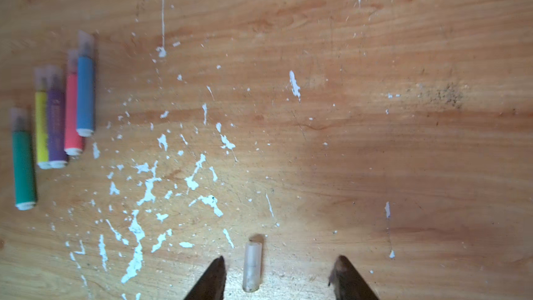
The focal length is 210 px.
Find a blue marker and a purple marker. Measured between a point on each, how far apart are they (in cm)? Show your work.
Blue marker: pixel (85, 113), depth: about 25.6 cm
Purple marker: pixel (56, 98), depth: about 27.3 cm
Gap across the image: about 5.9 cm
Depth gap = 27.3 - 25.6 = 1.7 cm
Distance = sqrt(gap across the image^2 + depth gap^2) = sqrt(5.9^2 + 1.7^2) = 6.1 cm
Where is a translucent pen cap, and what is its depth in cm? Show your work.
Location: (85, 38)
Opposite edges: (86, 33), (86, 56)
Apparent size = 56 - 33 = 23 px
True size: about 3.2 cm
Depth = focal length * true size / apparent size = 210 * 3.2 / 23 = 29.2 cm
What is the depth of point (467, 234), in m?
0.162
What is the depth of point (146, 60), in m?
0.262
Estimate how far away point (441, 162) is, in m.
0.174
